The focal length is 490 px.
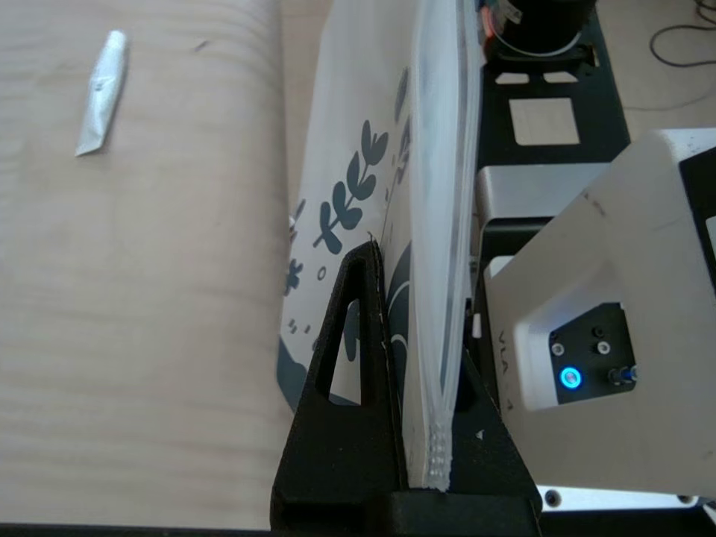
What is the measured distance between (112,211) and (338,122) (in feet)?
0.47

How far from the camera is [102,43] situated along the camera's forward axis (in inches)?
10.42

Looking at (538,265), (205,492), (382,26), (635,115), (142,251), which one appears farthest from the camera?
(635,115)

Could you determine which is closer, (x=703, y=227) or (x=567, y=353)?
(x=703, y=227)

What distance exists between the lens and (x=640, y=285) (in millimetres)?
202

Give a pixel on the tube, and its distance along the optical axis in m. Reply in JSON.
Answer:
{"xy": [102, 94], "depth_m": 0.252}

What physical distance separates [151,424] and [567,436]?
221 mm

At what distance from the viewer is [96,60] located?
26.1cm

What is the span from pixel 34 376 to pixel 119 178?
10.1 cm

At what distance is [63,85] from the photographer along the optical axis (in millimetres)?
255

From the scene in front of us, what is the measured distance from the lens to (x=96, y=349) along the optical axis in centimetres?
21.1

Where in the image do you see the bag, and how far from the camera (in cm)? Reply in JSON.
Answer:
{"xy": [352, 172], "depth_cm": 14.0}

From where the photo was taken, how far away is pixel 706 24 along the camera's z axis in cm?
141.4

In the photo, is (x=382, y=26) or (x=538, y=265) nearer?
(x=382, y=26)

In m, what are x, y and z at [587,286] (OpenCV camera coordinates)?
(0.124, 0.010, 0.267)

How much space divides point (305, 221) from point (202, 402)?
0.348ft

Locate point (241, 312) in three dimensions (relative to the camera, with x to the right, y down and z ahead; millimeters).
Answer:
(-56, 21, 227)

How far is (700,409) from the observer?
169 millimetres

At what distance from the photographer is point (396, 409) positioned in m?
0.08
